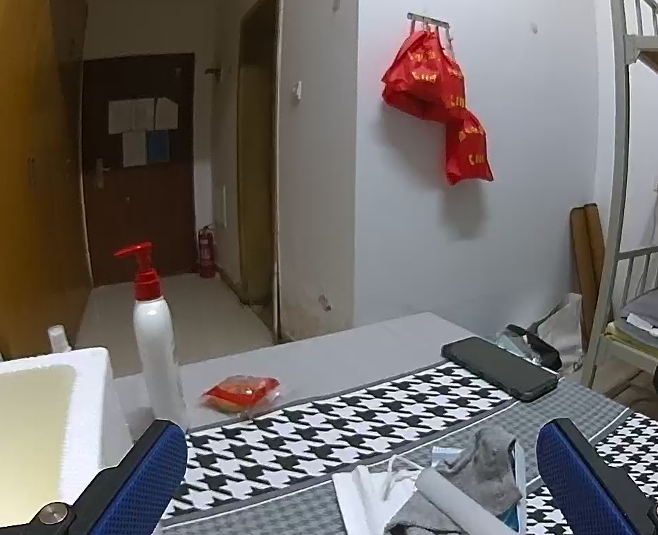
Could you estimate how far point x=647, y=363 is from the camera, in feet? 3.6
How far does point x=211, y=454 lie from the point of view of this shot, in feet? 1.2
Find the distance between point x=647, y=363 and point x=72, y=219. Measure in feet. 11.5
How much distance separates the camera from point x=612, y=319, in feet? 4.8
